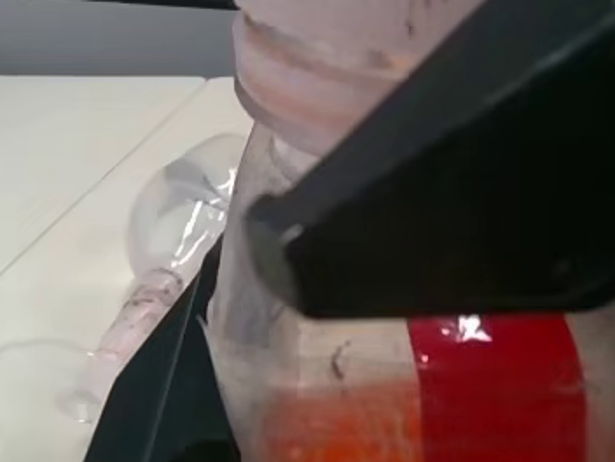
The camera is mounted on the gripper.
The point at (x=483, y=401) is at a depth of 6 cm.
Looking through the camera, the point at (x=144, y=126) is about 55 cm away.
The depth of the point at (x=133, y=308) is 29 cm.
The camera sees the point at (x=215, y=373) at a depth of 6 cm.
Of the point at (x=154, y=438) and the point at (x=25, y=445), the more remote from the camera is the point at (x=25, y=445).
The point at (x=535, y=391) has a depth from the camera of 6 cm.
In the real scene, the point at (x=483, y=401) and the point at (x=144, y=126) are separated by 52 cm, point to point.
